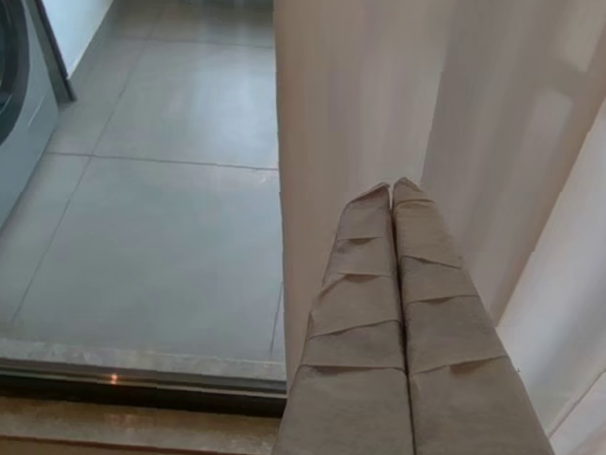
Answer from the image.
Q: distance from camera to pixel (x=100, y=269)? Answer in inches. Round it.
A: Maybe 58 inches.
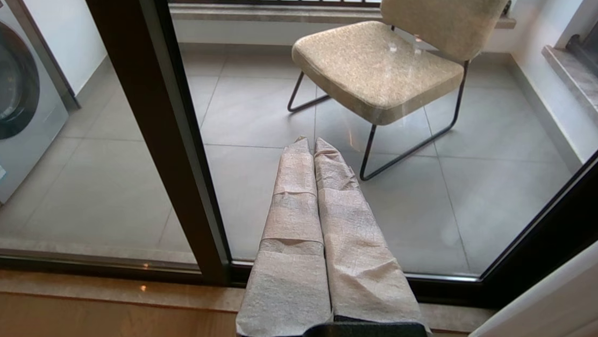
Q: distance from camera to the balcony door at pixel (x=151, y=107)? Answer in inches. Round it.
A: Maybe 25 inches.
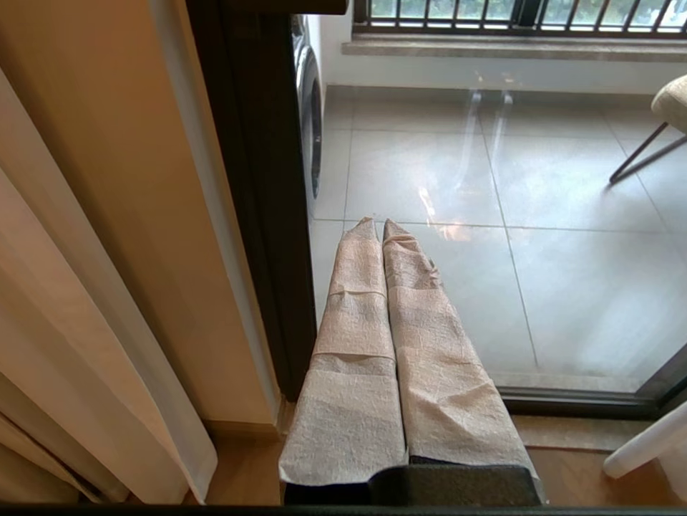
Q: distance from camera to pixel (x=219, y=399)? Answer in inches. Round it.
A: Maybe 42 inches.
